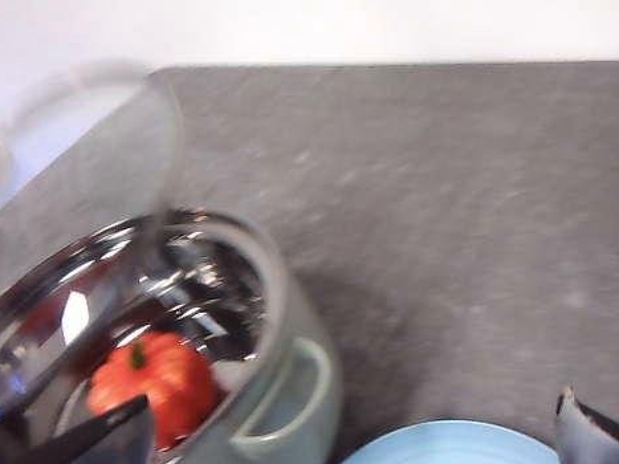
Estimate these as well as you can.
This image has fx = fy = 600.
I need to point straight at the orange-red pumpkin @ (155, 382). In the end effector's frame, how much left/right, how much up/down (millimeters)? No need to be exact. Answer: left: 125 and down: 116
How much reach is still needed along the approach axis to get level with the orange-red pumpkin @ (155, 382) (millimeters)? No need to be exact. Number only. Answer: 217
